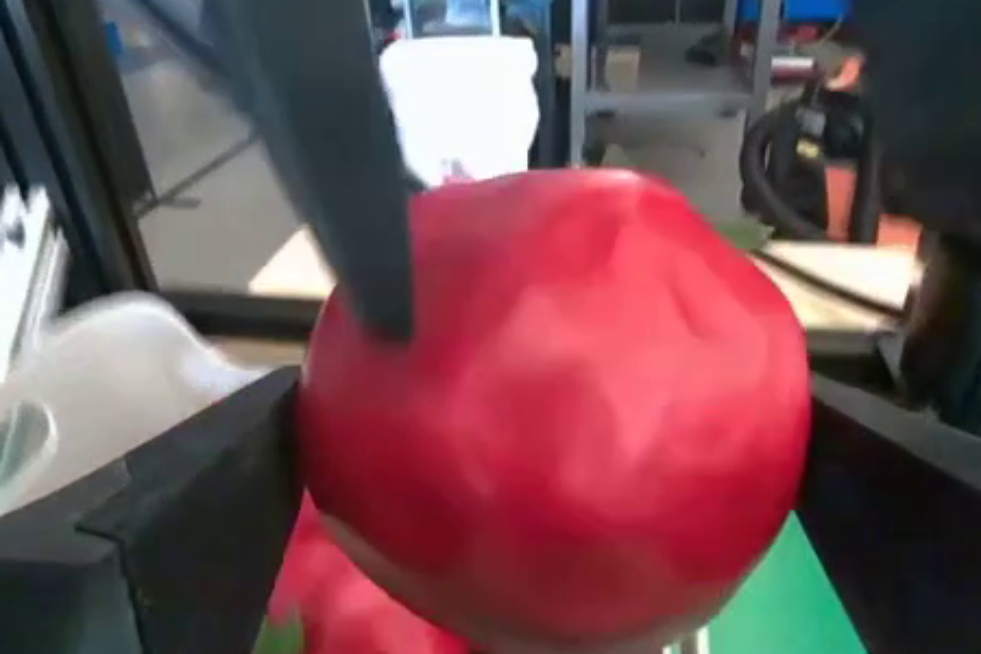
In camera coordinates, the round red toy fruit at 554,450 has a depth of 7.3 centimetres.
